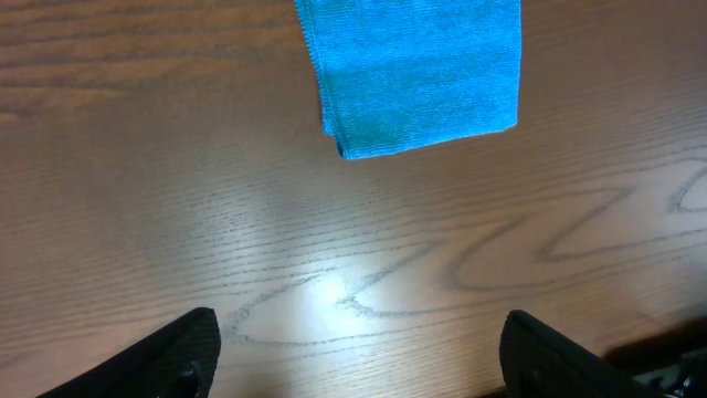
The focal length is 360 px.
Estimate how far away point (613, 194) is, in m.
0.336
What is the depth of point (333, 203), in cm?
29.9
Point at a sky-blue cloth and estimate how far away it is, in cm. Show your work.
Location: (415, 59)
Edges: (317, 79), (518, 79)
Apparent size = 518 - 317 = 201 px
Actual size ≈ 14.5 cm
Depth = focal length * actual size / apparent size = 360 * 14.5 / 201 = 26.0 cm
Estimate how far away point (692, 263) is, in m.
0.377
